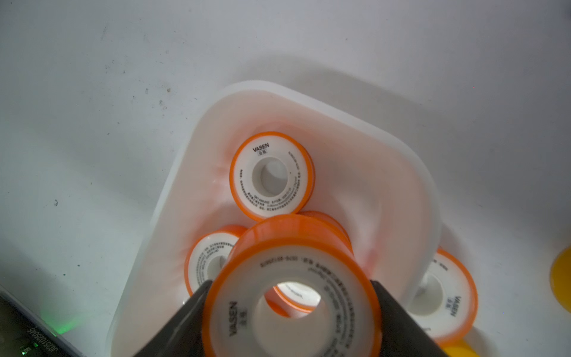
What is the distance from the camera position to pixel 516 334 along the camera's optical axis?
156 mm

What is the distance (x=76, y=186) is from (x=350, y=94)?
12.44 inches

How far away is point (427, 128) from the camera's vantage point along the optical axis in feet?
0.550

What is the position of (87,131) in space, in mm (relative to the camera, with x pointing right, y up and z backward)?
(-229, 49, -230)

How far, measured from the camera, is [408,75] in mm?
171

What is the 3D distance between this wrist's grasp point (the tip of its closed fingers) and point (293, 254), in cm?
3.8

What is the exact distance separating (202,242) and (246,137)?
9.4 centimetres

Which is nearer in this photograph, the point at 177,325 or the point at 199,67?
the point at 177,325

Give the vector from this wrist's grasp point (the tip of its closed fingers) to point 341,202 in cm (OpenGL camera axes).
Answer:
(4.7, 3.0, -8.1)

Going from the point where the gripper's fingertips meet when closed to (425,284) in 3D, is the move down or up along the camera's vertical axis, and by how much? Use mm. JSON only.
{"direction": "down", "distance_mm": 25}

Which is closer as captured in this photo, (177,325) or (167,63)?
(177,325)

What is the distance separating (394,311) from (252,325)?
0.051m

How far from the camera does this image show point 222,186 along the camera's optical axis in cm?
19.8

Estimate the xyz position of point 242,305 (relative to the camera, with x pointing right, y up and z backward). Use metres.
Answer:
(-0.016, -0.042, -0.070)

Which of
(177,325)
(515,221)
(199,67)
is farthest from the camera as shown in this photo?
(199,67)

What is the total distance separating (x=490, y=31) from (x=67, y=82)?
1.410 ft

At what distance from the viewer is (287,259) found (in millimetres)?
68

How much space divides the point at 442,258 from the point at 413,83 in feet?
0.433

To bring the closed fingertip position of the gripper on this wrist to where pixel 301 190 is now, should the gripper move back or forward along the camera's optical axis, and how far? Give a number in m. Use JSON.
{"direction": "forward", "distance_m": 0.063}

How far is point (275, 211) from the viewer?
0.526ft

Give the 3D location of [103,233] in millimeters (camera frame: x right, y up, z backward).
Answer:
(-208, -59, -226)

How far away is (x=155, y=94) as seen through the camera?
21.4cm

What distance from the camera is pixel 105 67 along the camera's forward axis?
22.6 cm

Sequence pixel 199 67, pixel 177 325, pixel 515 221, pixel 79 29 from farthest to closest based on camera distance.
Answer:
pixel 79 29 > pixel 199 67 > pixel 515 221 > pixel 177 325

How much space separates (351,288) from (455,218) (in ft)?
0.490

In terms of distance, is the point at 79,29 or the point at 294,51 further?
the point at 79,29

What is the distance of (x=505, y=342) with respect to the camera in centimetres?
15.8
